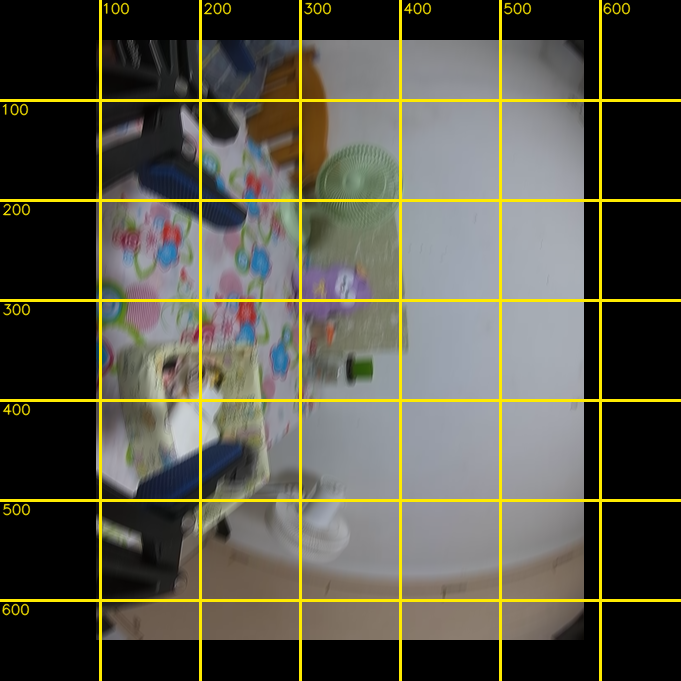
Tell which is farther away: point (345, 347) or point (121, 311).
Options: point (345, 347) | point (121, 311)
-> point (345, 347)
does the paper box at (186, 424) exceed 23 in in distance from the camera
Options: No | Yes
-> No
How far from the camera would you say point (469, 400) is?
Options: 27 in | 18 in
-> 27 in
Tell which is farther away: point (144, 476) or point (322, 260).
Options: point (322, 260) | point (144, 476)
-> point (322, 260)
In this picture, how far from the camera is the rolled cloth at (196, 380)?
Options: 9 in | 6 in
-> 9 in
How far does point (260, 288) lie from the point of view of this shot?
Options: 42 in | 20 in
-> 20 in
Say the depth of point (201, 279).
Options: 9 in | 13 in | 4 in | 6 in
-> 13 in
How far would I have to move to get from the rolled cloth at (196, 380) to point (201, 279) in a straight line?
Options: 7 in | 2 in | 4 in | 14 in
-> 7 in
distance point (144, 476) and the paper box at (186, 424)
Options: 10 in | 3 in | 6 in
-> 3 in
